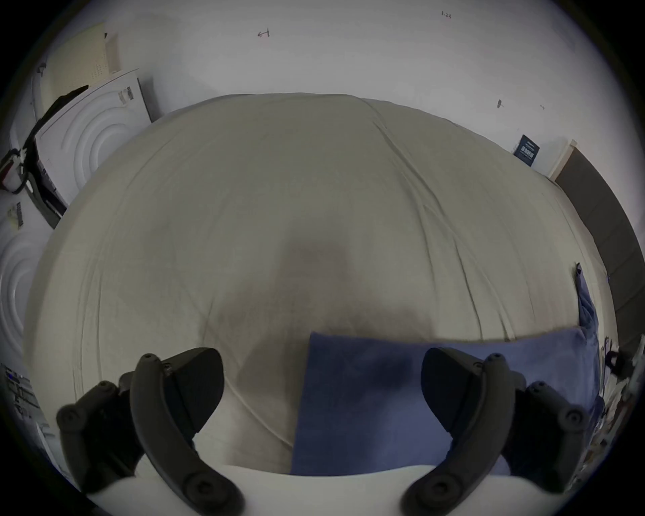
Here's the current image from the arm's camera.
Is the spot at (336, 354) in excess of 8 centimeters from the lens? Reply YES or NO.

YES

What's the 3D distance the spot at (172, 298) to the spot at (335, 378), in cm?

About 12.4 centimeters apart.

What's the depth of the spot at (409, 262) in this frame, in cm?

13.4 centimeters or so.

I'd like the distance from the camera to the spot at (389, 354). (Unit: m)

It's roughly 0.101 meters from the lens.

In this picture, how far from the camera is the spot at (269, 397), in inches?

About 3.4 inches.

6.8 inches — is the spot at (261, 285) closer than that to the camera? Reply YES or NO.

YES

